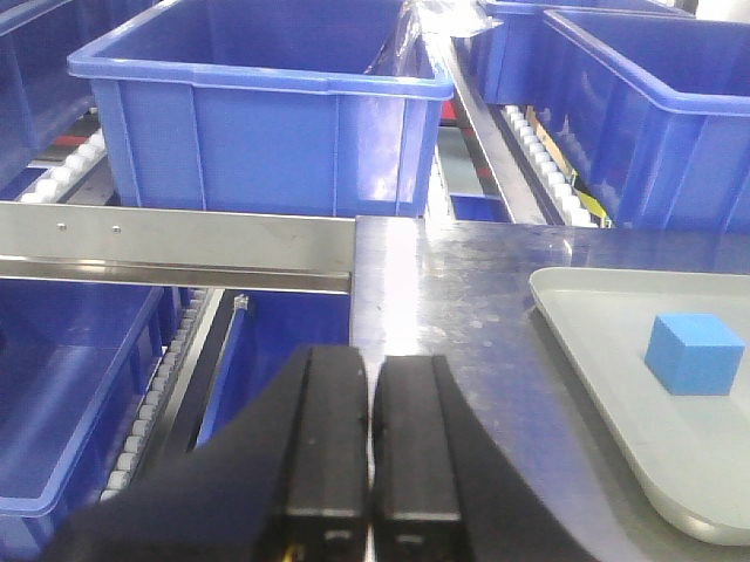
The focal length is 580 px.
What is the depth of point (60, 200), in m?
0.660
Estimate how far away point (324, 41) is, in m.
0.965
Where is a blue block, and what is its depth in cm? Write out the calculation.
Location: (693, 351)
Endpoints: (694, 314), (694, 395)
Size in pixels = 395 - 314 = 81 px
Physical size ≈ 4.8 cm
Depth = focal length * physical size / size in pixels = 580 * 4.8 / 81 = 34.4 cm
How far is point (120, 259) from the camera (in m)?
0.617
